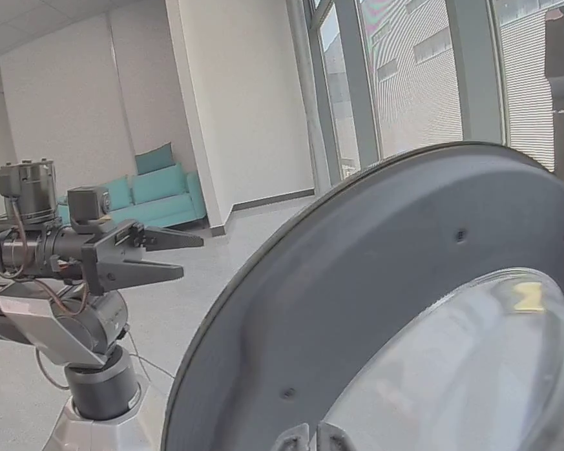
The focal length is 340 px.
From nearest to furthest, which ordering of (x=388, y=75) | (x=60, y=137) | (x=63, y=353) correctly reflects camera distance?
(x=63, y=353)
(x=388, y=75)
(x=60, y=137)

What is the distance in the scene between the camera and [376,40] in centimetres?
203.5

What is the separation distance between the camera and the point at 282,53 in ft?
12.76

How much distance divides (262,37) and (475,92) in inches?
134.41

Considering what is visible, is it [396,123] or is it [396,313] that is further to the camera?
[396,123]

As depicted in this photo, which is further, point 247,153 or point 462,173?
point 247,153

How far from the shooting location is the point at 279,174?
4240 millimetres

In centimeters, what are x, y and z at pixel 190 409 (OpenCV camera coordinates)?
(-5.8, 11.1, 18.6)

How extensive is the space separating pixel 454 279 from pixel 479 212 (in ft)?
0.15

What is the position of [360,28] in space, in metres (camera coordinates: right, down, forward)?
(0.556, -1.487, 2.288)

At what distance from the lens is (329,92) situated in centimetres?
353.9

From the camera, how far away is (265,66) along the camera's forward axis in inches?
154.30

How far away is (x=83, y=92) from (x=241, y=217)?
268.7 cm

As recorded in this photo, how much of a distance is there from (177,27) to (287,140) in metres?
1.82

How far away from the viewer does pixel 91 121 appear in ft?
13.21

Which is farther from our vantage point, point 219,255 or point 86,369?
point 219,255

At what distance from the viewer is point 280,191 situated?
14.078 ft

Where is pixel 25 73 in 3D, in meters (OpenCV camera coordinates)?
(-3.467, -2.075, 3.767)

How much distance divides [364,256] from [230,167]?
412.4 centimetres

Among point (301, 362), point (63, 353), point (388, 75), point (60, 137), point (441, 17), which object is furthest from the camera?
point (60, 137)

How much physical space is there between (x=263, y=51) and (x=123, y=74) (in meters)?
1.79

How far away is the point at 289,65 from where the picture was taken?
393.4cm

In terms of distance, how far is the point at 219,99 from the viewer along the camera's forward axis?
3977 mm
